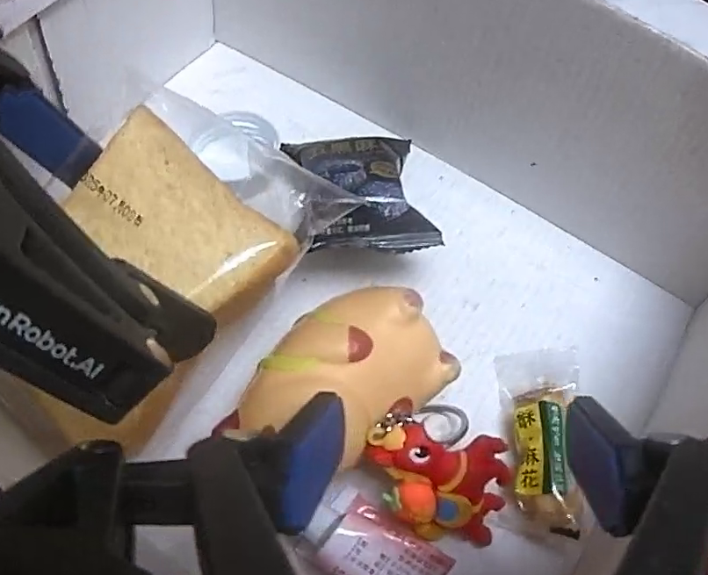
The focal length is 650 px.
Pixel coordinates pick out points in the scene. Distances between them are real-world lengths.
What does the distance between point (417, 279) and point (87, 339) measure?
0.529 feet

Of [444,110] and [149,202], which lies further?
[444,110]

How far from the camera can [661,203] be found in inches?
9.03

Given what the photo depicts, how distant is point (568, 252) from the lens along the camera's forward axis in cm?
26.8

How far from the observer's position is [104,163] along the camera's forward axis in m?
0.211

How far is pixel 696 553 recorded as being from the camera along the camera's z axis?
2.36 inches

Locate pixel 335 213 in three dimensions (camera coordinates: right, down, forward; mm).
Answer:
(-7, -26, 232)

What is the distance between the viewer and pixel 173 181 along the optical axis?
0.683 feet

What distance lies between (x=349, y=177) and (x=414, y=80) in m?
0.060

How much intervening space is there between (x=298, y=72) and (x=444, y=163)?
0.278 ft

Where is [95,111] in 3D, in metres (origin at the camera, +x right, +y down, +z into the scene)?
(-0.120, -0.077, 0.275)

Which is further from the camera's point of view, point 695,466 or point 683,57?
point 683,57

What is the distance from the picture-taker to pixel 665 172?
0.715 ft

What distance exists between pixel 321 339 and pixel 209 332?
3.3cm

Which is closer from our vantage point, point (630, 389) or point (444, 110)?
point (630, 389)

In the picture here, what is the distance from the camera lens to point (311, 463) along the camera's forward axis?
110 mm

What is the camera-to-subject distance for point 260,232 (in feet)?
0.667
